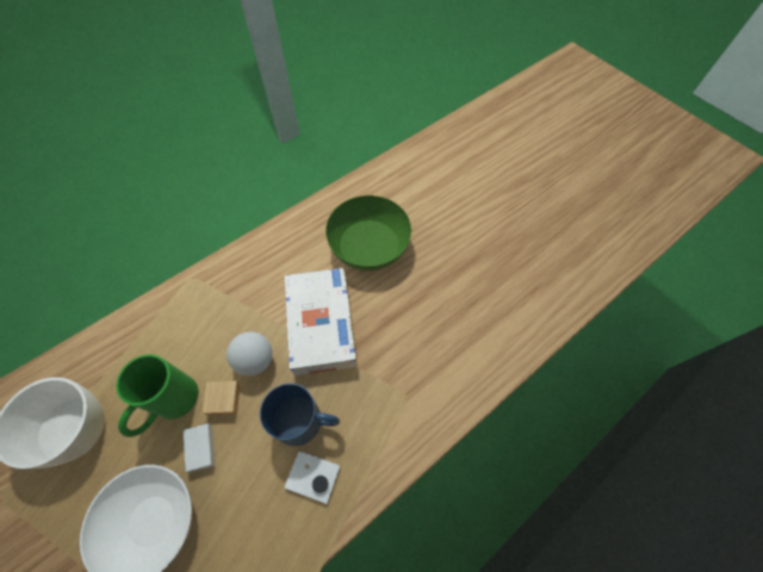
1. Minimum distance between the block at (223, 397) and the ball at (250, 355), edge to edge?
11 mm
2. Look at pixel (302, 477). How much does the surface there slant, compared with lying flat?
0 deg
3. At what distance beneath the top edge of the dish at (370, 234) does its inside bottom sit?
47 mm
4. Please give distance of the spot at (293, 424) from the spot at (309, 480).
79 mm
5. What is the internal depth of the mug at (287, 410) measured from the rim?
71 mm
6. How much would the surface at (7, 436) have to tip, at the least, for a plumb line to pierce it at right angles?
84 deg
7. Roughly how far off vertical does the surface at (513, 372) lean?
90 deg
